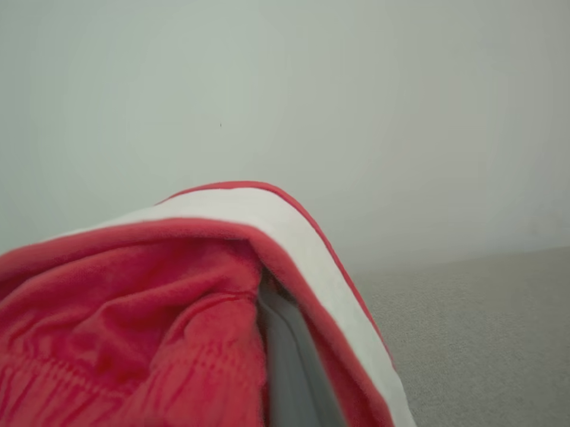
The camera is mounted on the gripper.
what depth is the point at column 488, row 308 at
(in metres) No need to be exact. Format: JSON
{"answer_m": 0.36}
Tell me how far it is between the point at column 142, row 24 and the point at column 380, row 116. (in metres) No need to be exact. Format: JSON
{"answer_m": 0.51}
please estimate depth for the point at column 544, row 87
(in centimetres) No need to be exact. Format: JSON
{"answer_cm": 74}
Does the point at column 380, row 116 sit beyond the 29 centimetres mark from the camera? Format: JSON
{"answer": true}
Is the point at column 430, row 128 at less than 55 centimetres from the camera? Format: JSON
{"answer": false}
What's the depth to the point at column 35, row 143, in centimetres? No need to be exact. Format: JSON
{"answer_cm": 52}
